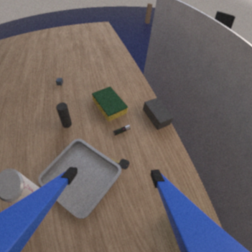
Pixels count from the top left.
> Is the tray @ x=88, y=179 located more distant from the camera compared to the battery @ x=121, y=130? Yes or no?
No
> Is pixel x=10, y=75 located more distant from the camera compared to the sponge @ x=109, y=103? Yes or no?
Yes
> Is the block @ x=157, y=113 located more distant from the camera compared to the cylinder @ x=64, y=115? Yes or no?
Yes
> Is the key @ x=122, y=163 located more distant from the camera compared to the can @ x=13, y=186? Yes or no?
Yes
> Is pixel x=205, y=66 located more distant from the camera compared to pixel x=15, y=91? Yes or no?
Yes
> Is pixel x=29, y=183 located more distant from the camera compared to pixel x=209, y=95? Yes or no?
No
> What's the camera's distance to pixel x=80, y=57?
67.1 centimeters
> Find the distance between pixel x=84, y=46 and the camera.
73.2 centimeters
